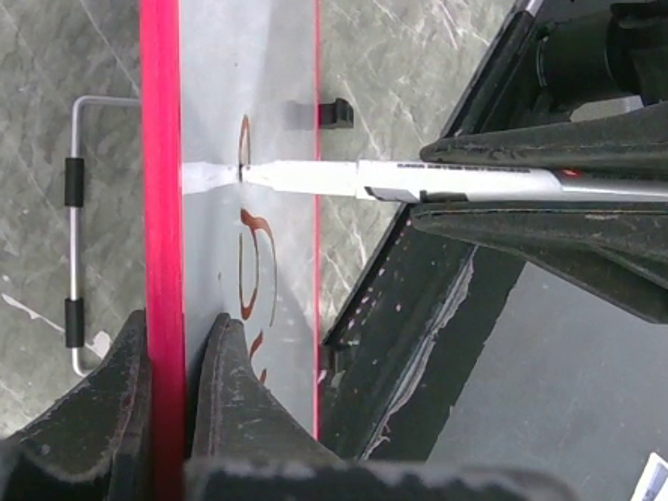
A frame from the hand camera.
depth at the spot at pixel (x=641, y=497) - 647 mm.
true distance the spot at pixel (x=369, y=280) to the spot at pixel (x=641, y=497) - 379 mm.
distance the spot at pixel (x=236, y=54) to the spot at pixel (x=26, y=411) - 259 mm.
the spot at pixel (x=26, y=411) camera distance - 326 mm.
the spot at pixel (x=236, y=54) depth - 154 mm.
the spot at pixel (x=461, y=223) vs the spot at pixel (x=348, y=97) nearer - The spot at pixel (x=461, y=223).
